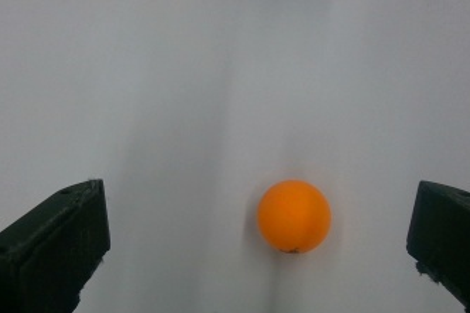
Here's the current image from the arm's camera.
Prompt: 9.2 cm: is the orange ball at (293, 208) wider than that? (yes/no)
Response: no

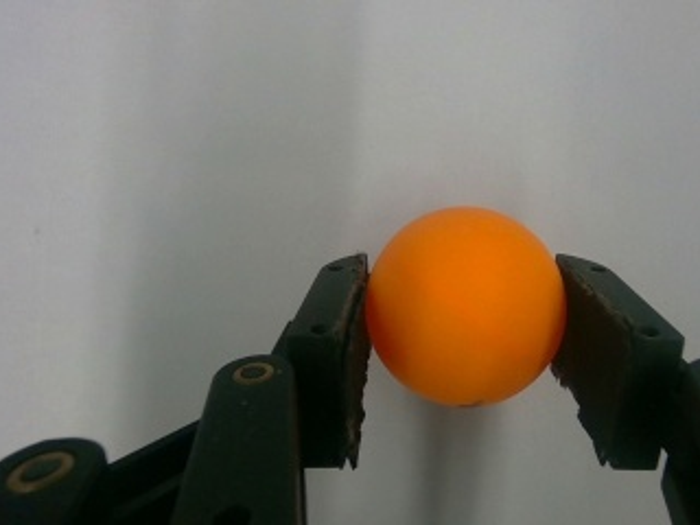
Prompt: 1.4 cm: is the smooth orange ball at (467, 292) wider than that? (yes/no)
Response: yes

